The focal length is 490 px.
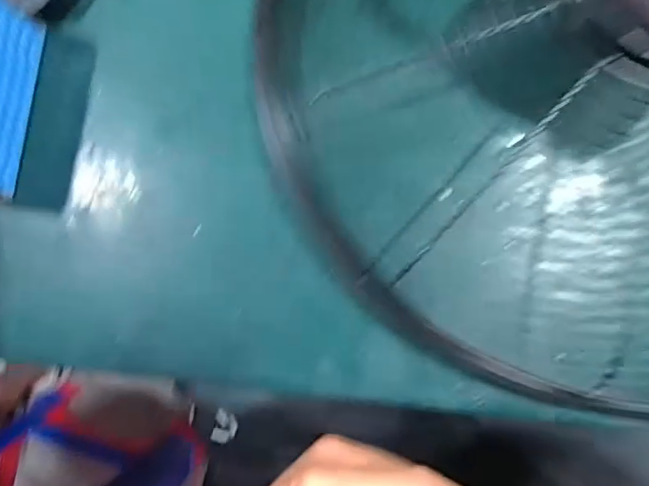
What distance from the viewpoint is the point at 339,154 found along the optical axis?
1.058 ft

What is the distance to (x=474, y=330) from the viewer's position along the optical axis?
12.62 inches

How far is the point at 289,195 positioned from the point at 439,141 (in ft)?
0.332

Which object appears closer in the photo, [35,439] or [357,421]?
[357,421]

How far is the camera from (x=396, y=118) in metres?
0.316

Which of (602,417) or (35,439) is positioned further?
(35,439)

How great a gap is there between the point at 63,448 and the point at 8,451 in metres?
0.101

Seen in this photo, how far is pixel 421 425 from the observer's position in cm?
46.4

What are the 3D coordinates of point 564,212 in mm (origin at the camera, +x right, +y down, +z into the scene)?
(146, -20, 318)

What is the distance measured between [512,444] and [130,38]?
0.455m

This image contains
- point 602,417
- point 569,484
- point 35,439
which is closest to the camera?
point 602,417

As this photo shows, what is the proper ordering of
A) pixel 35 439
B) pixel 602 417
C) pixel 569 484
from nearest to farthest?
1. pixel 602 417
2. pixel 569 484
3. pixel 35 439

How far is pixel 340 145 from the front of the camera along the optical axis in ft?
1.056

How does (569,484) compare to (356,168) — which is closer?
(356,168)

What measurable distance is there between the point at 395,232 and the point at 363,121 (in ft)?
0.246

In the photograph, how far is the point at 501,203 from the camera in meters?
0.320

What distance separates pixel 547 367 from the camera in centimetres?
31.3

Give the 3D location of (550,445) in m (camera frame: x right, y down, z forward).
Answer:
(0.180, 0.163, 0.429)

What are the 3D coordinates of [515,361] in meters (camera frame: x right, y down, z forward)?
(0.114, 0.071, 0.315)

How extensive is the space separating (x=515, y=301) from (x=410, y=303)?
6.3 centimetres

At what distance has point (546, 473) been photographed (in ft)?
1.388

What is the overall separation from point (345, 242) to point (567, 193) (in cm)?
13.8

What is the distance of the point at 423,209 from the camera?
322mm
